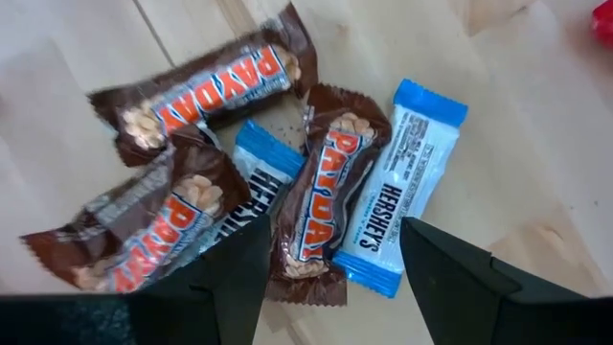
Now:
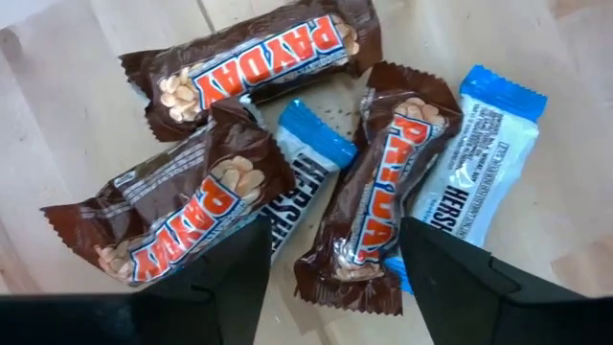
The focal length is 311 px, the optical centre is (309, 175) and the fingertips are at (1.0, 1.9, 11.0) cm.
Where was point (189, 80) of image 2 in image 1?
[150, 112]
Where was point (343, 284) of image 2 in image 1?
[294, 281]
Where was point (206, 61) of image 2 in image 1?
[165, 94]
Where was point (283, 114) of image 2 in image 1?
[239, 135]
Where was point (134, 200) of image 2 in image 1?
[108, 222]
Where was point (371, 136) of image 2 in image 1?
[310, 148]
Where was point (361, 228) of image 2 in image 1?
[303, 229]
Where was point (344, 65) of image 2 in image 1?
[288, 89]
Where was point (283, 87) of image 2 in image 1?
[237, 111]
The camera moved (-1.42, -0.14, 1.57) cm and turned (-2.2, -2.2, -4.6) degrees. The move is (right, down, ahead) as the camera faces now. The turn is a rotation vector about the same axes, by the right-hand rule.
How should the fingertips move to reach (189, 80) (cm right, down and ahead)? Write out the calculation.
Same point in image 1: (150, 112)
Lens distortion: small
With the camera's turn undone = (150, 112) rotated by (2.2, 2.2, 4.6) degrees = (169, 89)
Parallax in x = 169 - 189 = -20 px
Pixels from centre = 169 - 309 = -140 px
Depth = (focal length · move right - pixels from centre · move ahead) / parallax = (311 · (-1.42) - (-140) · 1.57) / (-20) = (-441.62 - (-219.8)) / (-20) = -221.82 / (-20) = 11.1 cm
Right of the camera = (x - centre x) · depth / focal length = (189 - 309) · 11.1 / 311 = -4.3 cm
Down from the camera = (y - centre y) · depth / focal length = (80 - 175) · 11.1 / 311 = -3.4 cm
Offset = (right, down, depth) - fingertips = (-4.3, -3.4, 11.1) - (1.0, 1.9, 11.0) = (-5.3, -5.3, 0.1) cm
Would closing now pinch that exact spot? no
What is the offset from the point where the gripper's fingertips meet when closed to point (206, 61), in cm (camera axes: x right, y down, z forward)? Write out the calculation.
Same point in image 1: (165, 94)
Lens distortion: small
With the camera's turn undone = (165, 94) rotated by (2.2, 2.2, 4.6) degrees = (185, 72)
Parallax in x = 185 - 206 = -21 px
Pixels from centre = 185 - 309 = -124 px
Depth = (focal length · move right - pixels from centre · move ahead) / parallax = (311 · (-1.42) - (-124) · 1.57) / (-21) = (-441.62 - (-194.68)) / (-21) = -246.94 / (-21) = 11.8 cm
Right of the camera = (x - centre x) · depth / focal length = (206 - 309) · 11.8 / 311 = -3.9 cm
Down from the camera = (y - centre y) · depth / focal length = (61 - 175) · 11.8 / 311 = -4.3 cm
Offset = (right, down, depth) - fingertips = (-3.9, -4.3, 11.8) - (1.0, 1.9, 11.0) = (-4.9, -6.2, 0.8) cm
Would closing now pinch that exact spot? no
